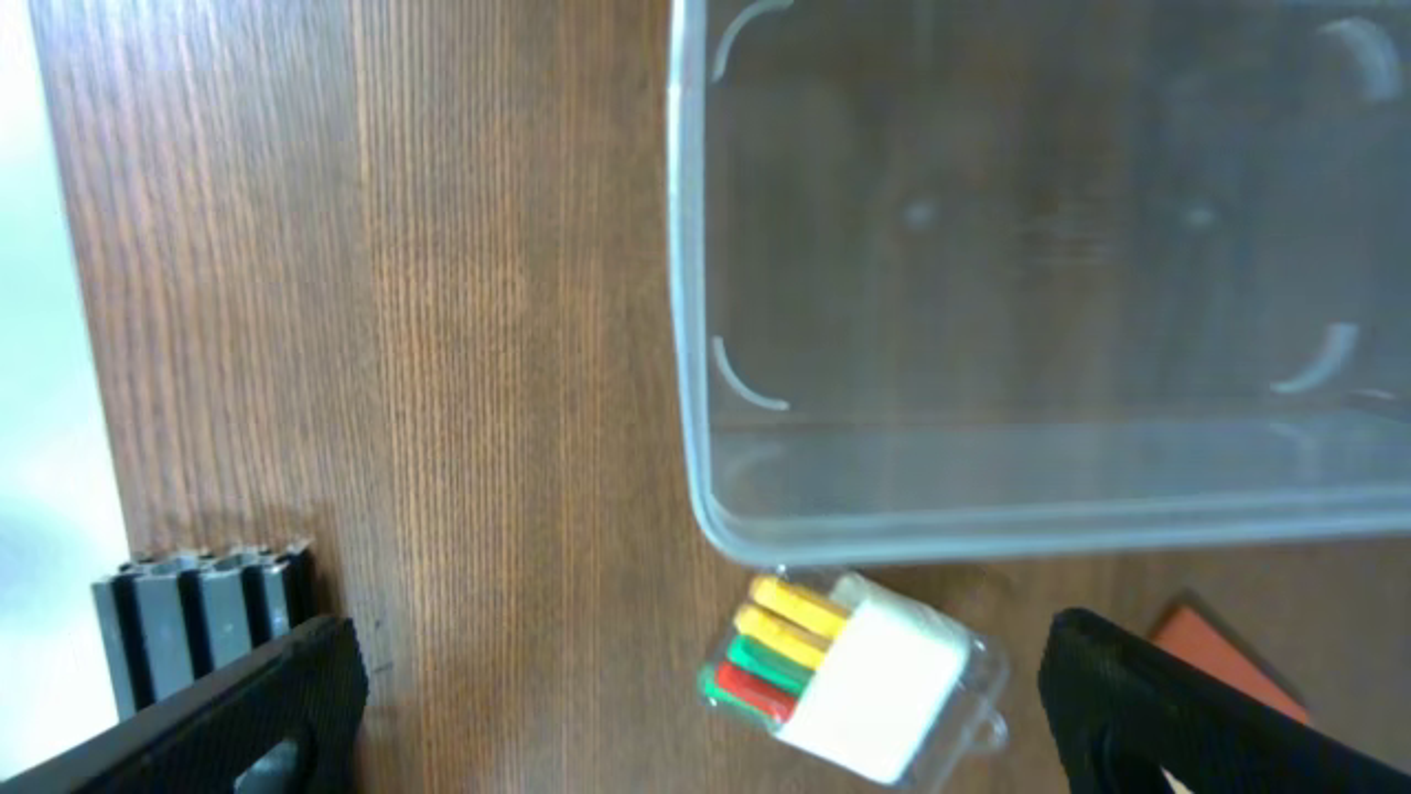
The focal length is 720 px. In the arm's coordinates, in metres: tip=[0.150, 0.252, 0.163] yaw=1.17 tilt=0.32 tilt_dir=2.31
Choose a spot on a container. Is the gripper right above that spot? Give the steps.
Container: pixel (845, 669)
Going straight down, the gripper lands at: (641, 410)
Error right in the image ~ 0.075 m
Error up in the image ~ -0.097 m
Image right, in the arm's axes = (cos(yaw), sin(yaw)) = (cos(1.17), sin(1.17)) = (0.390, 0.921)
Image up, in the arm's axes = (-sin(yaw), cos(yaw)) = (-0.921, 0.390)
Move = error right * image right + error up * image up = 0.075 * (0.390, 0.921) + (-0.097) * (-0.921, 0.390) = (0.119, 0.031) m
New position = tip + move = (0.150, 0.252) + (0.119, 0.031) = (0.269, 0.283) m
Distance to move = sqrt(0.119**2 + 0.031**2) = 0.123 m
Lined up (within 0.02 m)? 0.123 >= 0.02, so no
